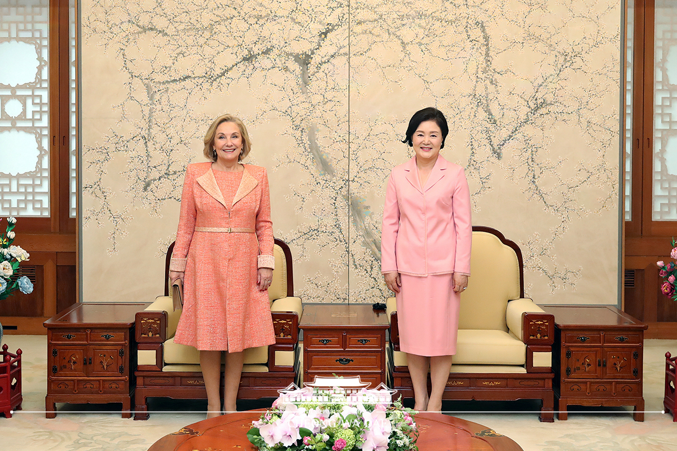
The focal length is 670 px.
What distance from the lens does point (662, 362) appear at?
14.4ft

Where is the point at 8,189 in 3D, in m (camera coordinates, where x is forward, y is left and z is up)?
(5.21, 2.58, 0.28)

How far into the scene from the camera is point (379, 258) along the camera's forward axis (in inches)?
186

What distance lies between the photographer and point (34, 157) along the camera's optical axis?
5.18 m

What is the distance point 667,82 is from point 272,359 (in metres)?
3.69

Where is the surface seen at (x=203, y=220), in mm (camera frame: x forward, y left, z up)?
(3117, 633, 22)

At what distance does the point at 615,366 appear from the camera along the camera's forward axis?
3379mm

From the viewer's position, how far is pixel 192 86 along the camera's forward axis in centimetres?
467

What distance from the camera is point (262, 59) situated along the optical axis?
4.66m

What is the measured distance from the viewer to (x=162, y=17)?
183 inches

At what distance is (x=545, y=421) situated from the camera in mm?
3311

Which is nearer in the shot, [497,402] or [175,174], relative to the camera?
[497,402]

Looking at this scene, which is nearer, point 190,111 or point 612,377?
point 612,377

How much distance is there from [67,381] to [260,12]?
2.74m

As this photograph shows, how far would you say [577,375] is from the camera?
3377 millimetres

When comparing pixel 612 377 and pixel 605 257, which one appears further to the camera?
pixel 605 257

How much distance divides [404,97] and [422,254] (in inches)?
73.7

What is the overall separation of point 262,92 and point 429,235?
2086mm

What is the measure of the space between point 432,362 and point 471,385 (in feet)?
0.98

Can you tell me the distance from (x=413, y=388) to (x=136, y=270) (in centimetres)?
236

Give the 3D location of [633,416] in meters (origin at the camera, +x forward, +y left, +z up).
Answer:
(3.38, -1.50, -0.97)
